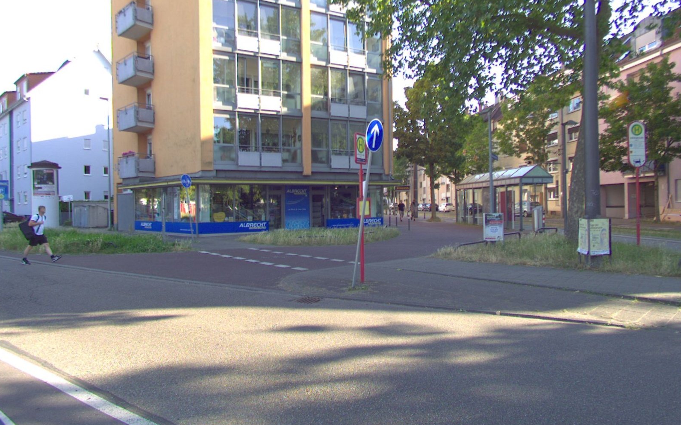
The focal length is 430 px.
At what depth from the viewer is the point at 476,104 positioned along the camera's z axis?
50.0ft

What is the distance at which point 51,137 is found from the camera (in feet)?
137

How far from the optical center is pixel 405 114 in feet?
109

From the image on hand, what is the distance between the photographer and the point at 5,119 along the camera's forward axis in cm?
4833

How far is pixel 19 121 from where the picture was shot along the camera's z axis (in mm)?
43443

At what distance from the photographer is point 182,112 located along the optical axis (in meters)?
21.4

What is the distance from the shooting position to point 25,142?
137 ft

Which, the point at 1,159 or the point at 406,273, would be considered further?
the point at 1,159

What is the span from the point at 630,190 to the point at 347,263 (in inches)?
1300

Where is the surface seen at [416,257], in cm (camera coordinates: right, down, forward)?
(228, 133, 1317)

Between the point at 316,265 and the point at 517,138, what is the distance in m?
39.4

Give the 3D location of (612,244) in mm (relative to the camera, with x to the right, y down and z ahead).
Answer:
(6567, 741, 10738)

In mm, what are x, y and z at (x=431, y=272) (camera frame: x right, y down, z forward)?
(2165, 1378, 10387)

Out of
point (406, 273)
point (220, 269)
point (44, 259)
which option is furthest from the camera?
point (44, 259)

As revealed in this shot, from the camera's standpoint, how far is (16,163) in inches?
1757

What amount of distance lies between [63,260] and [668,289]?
50.7 ft

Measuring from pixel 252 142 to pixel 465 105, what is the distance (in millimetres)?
11119

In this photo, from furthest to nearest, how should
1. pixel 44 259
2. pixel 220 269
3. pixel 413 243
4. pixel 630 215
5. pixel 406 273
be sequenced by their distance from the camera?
pixel 630 215, pixel 413 243, pixel 44 259, pixel 220 269, pixel 406 273

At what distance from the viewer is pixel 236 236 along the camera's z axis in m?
21.1

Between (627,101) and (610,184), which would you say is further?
(610,184)

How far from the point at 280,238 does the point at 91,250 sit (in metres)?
6.97

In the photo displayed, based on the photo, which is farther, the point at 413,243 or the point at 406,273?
the point at 413,243

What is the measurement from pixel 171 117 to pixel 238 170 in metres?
5.44
